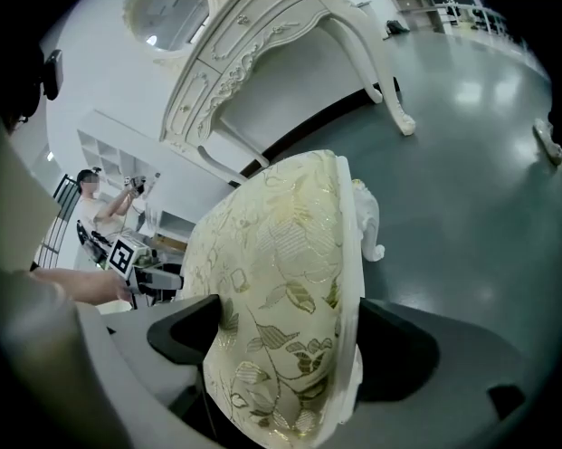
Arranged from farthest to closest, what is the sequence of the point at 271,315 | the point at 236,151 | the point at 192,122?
the point at 236,151, the point at 192,122, the point at 271,315

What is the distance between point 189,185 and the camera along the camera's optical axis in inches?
46.43

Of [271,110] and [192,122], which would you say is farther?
[271,110]

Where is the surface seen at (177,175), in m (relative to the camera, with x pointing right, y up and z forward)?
(-0.986, 0.478, 1.099)

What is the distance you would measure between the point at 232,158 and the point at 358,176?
3.707 ft

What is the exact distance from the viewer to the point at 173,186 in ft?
3.482

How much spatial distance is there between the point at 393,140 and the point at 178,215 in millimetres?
1566

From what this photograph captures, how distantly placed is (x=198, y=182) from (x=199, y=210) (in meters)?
0.297

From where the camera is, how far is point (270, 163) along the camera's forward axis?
1165 millimetres

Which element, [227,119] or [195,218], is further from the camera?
[195,218]

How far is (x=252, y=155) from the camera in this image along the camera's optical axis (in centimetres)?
107.2

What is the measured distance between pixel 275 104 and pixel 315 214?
1040 mm

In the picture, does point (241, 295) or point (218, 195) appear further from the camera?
point (218, 195)

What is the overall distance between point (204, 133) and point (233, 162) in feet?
2.398

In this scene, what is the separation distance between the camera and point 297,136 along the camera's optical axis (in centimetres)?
95.5

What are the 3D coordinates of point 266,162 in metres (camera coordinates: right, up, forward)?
(-0.129, 0.551, 1.156)

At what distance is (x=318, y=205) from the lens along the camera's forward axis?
0.333 feet

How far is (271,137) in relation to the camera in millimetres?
989

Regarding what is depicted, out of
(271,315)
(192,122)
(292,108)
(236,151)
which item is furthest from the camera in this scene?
(236,151)

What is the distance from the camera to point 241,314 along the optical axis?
0.098 metres

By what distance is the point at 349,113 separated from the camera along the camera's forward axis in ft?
2.295

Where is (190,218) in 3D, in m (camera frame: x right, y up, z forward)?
(-0.839, 0.059, 1.140)

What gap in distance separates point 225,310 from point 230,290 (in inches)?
0.76
